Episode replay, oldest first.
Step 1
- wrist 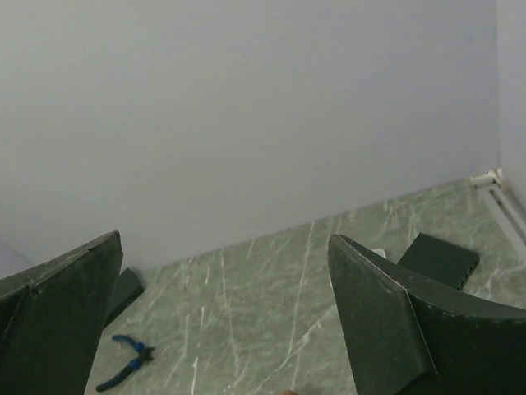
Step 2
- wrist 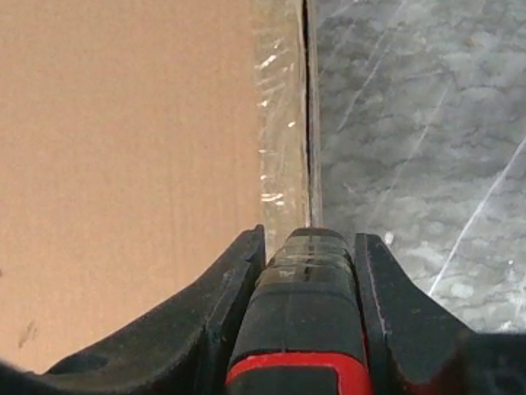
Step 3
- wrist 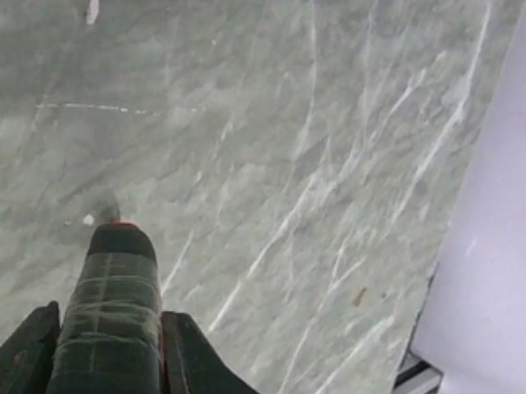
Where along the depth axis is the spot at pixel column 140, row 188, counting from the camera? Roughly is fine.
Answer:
24 centimeters.
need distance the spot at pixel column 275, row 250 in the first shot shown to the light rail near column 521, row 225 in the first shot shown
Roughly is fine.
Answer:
46 centimeters.
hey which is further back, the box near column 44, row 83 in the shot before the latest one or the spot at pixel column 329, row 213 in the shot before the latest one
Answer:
The spot at pixel column 329, row 213 in the shot before the latest one.
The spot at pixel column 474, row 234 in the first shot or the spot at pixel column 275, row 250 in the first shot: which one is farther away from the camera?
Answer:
The spot at pixel column 275, row 250 in the first shot.
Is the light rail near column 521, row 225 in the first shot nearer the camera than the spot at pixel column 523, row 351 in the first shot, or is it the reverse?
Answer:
The spot at pixel column 523, row 351 in the first shot.
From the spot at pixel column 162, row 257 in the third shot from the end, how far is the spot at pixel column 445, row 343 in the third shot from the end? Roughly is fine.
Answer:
93 centimeters.
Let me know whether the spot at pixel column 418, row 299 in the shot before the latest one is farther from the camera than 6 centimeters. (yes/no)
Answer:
Yes.
